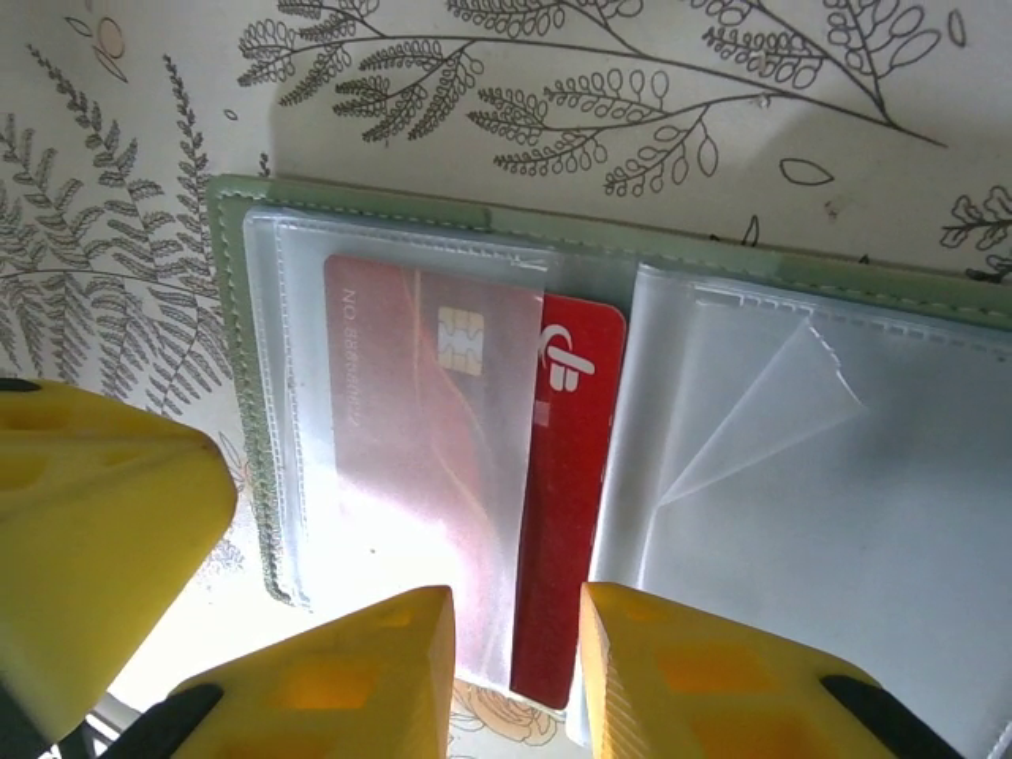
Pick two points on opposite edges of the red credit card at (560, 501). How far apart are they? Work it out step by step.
Actual span ≈ 1.3 cm
Opposite edges: (527, 498), (597, 506)
Span in pixels = √((597 − 527)² + (506 − 498)²) = 70 px
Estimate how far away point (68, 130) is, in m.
0.139
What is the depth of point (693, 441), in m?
0.091
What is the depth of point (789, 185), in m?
0.080
